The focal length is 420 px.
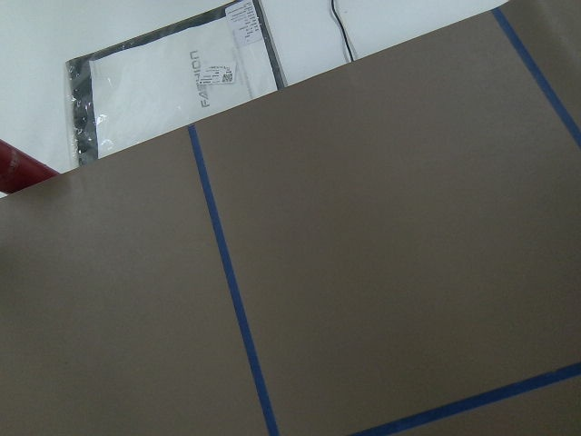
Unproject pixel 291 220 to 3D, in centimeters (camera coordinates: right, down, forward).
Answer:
(0.1, 0.0, 46.7)

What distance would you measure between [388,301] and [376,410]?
0.335 feet

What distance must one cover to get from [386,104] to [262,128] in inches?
5.81

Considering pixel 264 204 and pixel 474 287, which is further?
pixel 264 204

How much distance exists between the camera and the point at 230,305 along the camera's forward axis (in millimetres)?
450

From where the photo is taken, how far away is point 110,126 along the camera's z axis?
0.67 meters

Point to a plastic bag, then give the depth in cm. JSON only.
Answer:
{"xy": [172, 83], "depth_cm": 68.0}

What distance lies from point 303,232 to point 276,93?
7.23 inches

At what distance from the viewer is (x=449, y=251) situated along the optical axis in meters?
0.43

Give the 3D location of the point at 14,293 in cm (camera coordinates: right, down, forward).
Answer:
(-32.8, 8.7, 50.0)

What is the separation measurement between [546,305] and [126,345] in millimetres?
427

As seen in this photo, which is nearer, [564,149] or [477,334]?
[477,334]

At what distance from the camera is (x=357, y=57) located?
60.1 cm

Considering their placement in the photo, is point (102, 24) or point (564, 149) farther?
point (102, 24)

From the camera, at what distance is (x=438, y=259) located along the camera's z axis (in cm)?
42.7

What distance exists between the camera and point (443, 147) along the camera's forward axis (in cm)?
46.1

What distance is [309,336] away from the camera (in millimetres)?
426

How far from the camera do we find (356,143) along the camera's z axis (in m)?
0.48
